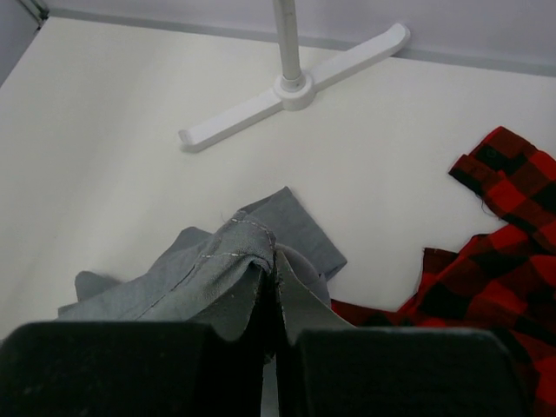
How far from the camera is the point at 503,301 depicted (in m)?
0.34

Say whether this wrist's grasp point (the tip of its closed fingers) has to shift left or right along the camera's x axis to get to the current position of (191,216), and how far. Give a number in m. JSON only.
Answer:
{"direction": "left", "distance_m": 0.113}

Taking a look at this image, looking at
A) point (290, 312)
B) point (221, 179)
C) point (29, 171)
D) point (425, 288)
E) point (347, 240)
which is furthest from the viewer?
point (29, 171)

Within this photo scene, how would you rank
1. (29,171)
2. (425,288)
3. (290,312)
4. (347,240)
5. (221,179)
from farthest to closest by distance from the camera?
(29,171), (221,179), (347,240), (425,288), (290,312)

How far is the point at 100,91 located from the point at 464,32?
577mm

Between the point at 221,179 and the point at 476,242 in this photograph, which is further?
the point at 221,179

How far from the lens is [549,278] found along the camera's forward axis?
33.0 centimetres

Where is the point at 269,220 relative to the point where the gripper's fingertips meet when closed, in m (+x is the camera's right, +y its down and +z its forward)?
(-0.006, -0.009, 0.272)

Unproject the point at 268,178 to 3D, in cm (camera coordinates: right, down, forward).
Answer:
(-1.4, -4.5, 46.6)

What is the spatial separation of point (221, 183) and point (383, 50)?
30.5cm

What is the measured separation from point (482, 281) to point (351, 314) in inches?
5.59

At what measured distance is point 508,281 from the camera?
0.35 metres

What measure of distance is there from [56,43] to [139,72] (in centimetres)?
21.1

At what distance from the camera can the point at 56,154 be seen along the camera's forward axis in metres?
0.54

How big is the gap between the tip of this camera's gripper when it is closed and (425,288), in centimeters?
28.2

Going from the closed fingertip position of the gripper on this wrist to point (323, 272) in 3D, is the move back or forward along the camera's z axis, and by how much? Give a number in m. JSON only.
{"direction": "forward", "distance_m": 0.252}

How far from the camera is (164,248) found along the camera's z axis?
45.1 centimetres

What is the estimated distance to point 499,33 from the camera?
462 millimetres

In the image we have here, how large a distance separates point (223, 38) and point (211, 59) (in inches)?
1.89

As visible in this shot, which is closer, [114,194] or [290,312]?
[290,312]

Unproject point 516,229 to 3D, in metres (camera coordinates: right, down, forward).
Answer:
(0.270, 0.021, 0.380)

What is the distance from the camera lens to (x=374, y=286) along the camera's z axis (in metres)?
0.39

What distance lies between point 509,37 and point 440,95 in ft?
0.39

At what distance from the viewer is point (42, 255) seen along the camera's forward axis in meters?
0.47

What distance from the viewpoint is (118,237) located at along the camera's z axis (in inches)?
18.36

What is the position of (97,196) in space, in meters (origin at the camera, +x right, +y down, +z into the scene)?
(-0.264, -0.021, 0.496)

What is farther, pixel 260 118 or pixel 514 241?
pixel 260 118
